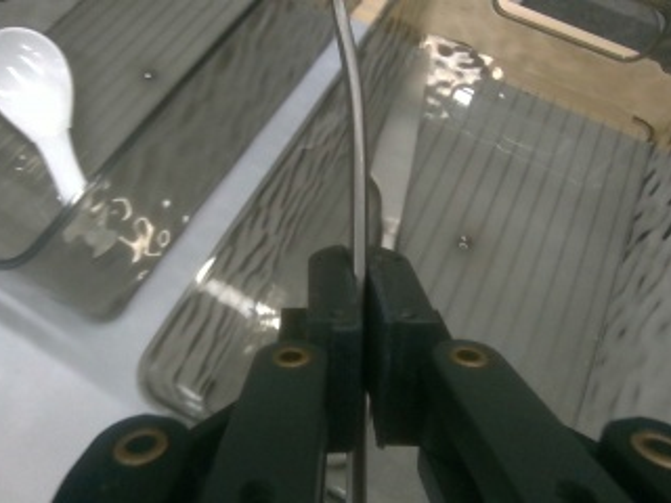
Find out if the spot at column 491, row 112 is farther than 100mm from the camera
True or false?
true

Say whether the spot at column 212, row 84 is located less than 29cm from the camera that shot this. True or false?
true

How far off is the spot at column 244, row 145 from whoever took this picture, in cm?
Close to 23.7cm.

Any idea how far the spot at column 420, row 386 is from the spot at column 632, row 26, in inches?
About 10.1in, straight-line.

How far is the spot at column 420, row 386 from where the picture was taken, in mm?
I'd estimate 75mm.

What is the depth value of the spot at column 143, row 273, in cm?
Close to 20.5cm.

